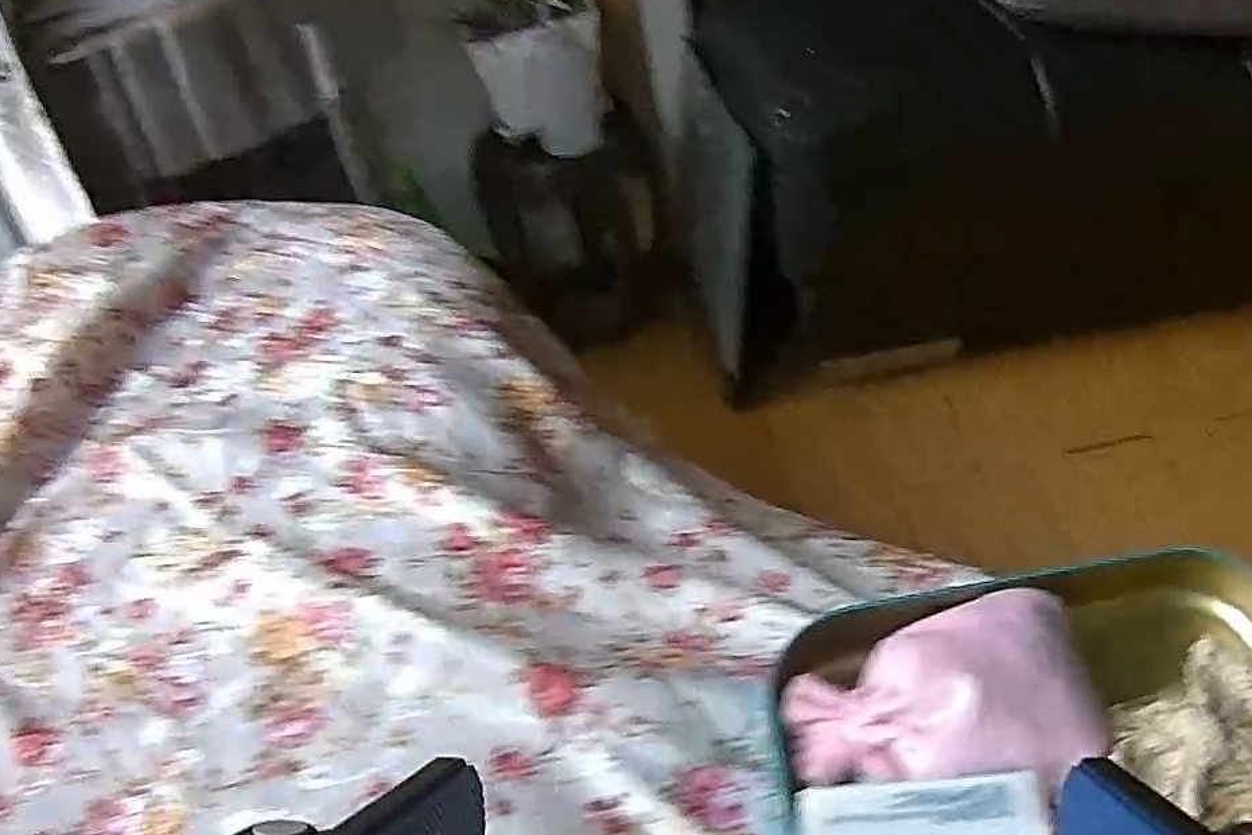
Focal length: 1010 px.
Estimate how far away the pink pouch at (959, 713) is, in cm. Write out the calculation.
Physical size: about 9.9 cm
Edge pixels: (797, 773), (1082, 669)
Apparent size = sqrt((1082 - 797)^2 + (773 - 669)^2) = 303 px
Depth = focal length * physical size / apparent size = 1010 * 9.9 / 303 = 33.0 cm
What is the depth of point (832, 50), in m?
0.80
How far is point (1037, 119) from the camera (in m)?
0.80
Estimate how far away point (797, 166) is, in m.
0.79
